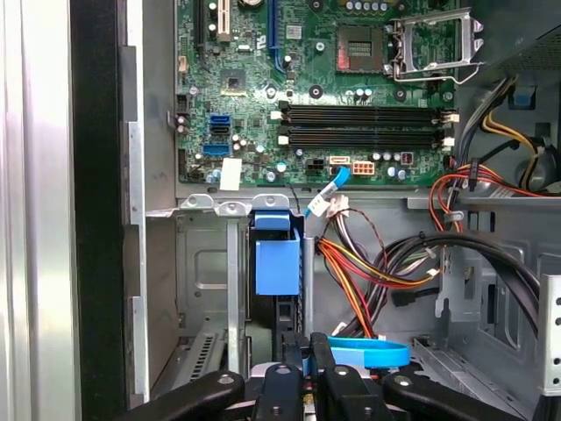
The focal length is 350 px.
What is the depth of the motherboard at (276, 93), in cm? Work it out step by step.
Real size ≈ 24.7 cm
Edge pixels: (176, 93), (454, 93)
Size in the image = 454 - 176 = 278 px
Distance = focal length × real size / size in the image = 350 × 24.7 / 278 = 31.1 cm
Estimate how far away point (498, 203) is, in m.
0.25
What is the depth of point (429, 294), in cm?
32.8
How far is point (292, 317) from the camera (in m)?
0.17
